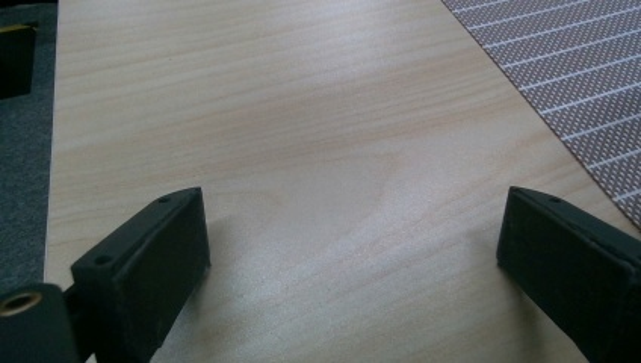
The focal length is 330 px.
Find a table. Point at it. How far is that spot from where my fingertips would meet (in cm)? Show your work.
Where the fingertips would meet: at (350, 200), depth: about 11.2 cm
Table: at (303, 114), depth: about 12.4 cm
Ahead = object depth - fingertip depth = 12.4 - 11.2 = 1.2 cm
Right of the fingertips: about -1.7 cm
Down from the fingertips: about -3.2 cm
Distance = sqrt(ahead^2 + right^2 + down^2) = sqrt(1.2^2 + (-1.7)^2 + (-3.2)^2) = 3.8 cm
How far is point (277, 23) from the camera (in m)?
0.148
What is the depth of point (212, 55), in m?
0.139
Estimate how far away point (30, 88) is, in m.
0.986
